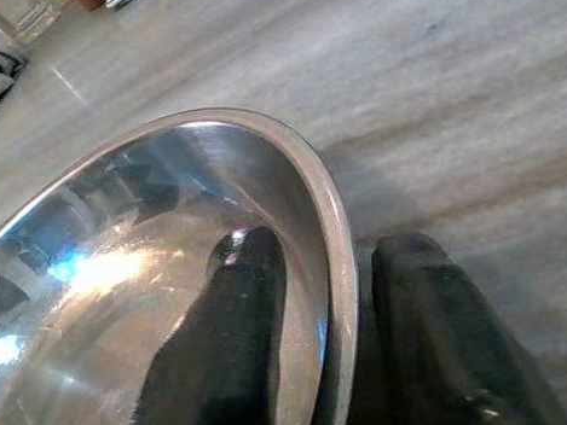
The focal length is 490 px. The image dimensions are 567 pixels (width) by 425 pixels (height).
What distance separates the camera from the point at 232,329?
6.7 cm

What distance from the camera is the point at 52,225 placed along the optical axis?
0.180 metres

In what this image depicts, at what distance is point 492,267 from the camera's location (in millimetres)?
89

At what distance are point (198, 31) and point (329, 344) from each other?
216mm

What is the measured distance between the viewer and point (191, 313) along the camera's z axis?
0.074 meters

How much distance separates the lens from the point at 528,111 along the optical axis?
0.110m

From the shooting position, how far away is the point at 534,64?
117mm

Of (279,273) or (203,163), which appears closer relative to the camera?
(279,273)

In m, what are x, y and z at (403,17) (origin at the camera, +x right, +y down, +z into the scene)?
(0.039, -0.063, 0.159)

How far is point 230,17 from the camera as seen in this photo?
24.0 centimetres

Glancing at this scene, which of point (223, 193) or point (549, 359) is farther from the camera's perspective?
point (223, 193)

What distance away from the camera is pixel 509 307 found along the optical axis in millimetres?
82

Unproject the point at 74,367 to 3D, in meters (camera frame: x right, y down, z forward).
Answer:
(-0.071, 0.053, 0.166)

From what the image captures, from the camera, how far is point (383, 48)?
154mm

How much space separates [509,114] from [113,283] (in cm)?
13.9

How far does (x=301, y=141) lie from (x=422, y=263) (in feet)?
0.175

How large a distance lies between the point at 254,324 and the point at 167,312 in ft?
0.327

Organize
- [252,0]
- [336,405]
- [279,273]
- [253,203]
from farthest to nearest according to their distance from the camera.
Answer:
[252,0]
[253,203]
[279,273]
[336,405]

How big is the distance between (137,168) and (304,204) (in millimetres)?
76

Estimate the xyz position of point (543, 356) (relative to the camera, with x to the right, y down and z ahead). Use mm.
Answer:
(42, 23, 76)

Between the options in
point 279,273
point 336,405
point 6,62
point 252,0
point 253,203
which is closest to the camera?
point 336,405

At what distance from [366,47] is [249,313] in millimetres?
117

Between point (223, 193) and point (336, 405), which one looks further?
point (223, 193)
